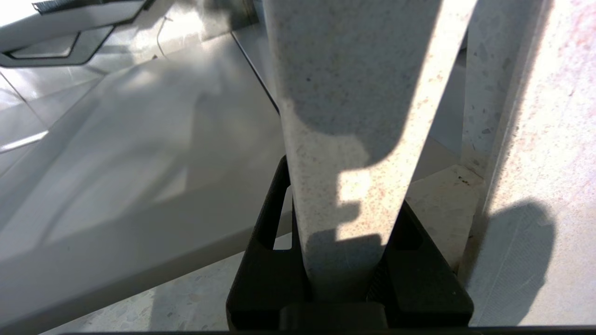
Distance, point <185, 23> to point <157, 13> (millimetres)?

54 mm

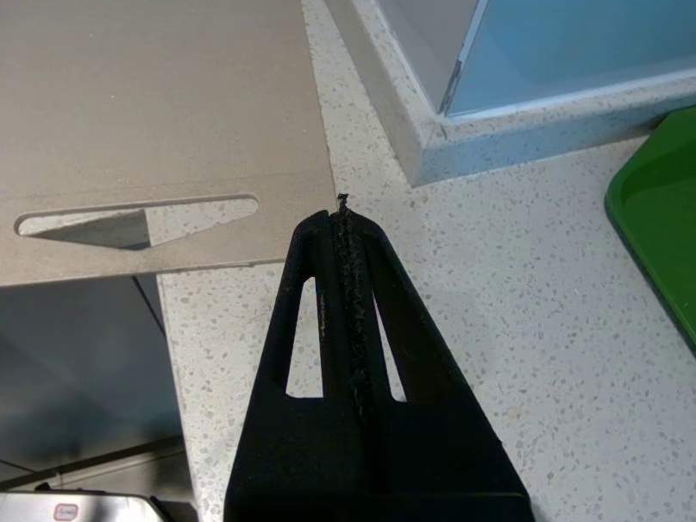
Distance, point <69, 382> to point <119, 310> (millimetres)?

193 mm

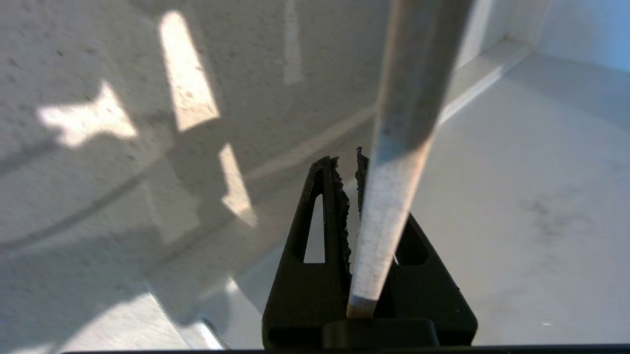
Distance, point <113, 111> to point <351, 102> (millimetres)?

188 mm

